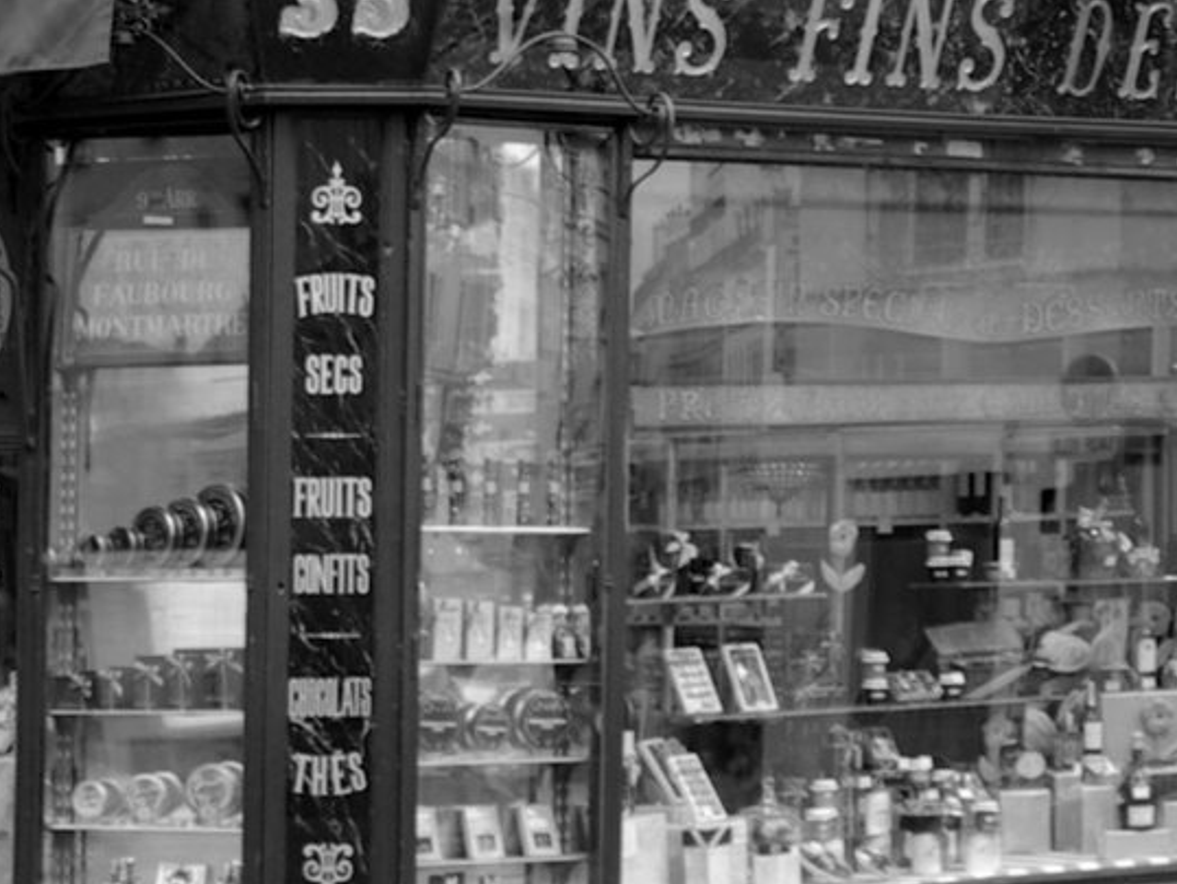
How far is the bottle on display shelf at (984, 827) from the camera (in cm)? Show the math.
Edges: (984, 785), (984, 878)
Actual size ≈ 28.5 cm
Size in pixels = 878 - 785 = 93 px
Focal length ≈ 4160 px
Distance from the camera = focal length · actual size / size in pixels = 4160 · 28.5 / 93 = 1274.8 cm
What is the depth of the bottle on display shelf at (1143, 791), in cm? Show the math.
Edges: (1140, 748), (1142, 834)
Actual size ≈ 27.1 cm
Size in pixels = √((1142 - 1140)² + (834 - 748)²) = 86 px
Distance from the camera = focal length · actual size / size in pixels = 4160 · 27.1 / 86 = 1310.9 cm
